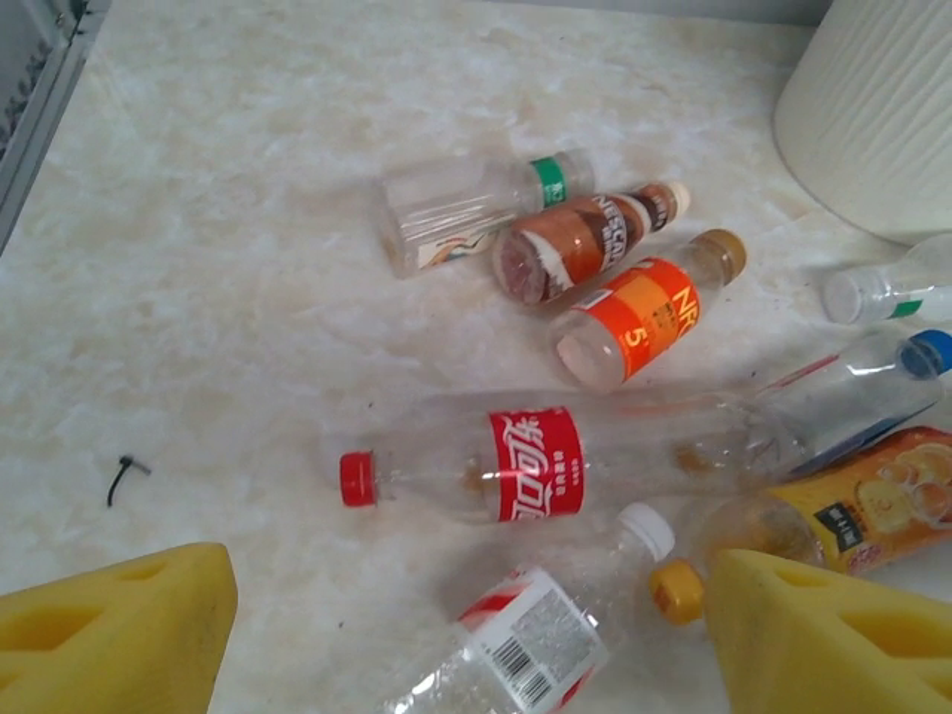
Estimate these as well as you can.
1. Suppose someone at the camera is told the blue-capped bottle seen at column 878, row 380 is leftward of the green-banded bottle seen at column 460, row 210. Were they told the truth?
No.
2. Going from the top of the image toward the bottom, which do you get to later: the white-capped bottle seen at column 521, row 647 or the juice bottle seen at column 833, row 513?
The white-capped bottle.
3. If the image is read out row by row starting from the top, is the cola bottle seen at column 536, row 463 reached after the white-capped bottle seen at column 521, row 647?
No.
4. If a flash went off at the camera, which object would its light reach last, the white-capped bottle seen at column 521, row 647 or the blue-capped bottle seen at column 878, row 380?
The blue-capped bottle.
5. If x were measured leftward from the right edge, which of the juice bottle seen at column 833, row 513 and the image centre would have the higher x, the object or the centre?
The centre.
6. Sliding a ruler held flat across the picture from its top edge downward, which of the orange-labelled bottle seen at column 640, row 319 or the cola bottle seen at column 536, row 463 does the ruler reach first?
The orange-labelled bottle.
